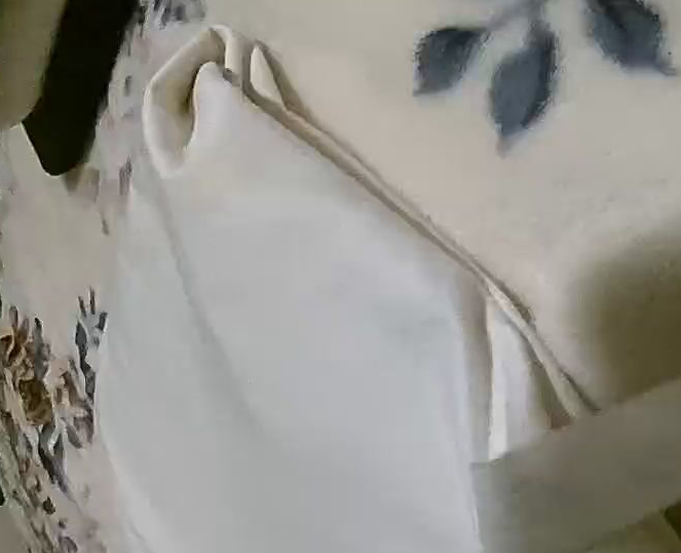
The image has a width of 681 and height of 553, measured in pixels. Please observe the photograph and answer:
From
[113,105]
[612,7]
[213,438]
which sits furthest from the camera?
[113,105]

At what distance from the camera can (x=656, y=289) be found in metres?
0.097

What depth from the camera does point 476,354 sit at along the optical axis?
11.5 centimetres

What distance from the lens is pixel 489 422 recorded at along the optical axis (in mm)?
114

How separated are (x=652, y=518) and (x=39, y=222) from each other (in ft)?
1.576

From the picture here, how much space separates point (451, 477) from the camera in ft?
0.396

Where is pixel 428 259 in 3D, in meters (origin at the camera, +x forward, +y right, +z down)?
(0.124, 0.017, -0.003)

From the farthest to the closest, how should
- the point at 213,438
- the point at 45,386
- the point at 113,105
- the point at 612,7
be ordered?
1. the point at 45,386
2. the point at 113,105
3. the point at 213,438
4. the point at 612,7

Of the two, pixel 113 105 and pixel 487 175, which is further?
pixel 113 105

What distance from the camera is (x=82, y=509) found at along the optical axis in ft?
1.766

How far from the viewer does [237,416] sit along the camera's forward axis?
179 mm

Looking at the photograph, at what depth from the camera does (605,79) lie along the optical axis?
0.337ft

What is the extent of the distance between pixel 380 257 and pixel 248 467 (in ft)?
0.272

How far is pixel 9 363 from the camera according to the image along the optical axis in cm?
68.9

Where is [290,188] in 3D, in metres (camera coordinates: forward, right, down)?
(0.147, -0.012, -0.021)

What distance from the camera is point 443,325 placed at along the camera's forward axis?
0.119 meters

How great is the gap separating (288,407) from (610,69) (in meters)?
0.109

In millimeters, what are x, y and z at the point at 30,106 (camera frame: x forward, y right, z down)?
(317, -178, -103)

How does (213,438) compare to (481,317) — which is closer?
(481,317)

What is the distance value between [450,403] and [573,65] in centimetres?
6.9

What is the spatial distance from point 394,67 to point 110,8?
0.214 meters

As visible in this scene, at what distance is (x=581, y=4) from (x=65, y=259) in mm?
386

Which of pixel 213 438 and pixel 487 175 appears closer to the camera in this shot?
pixel 487 175
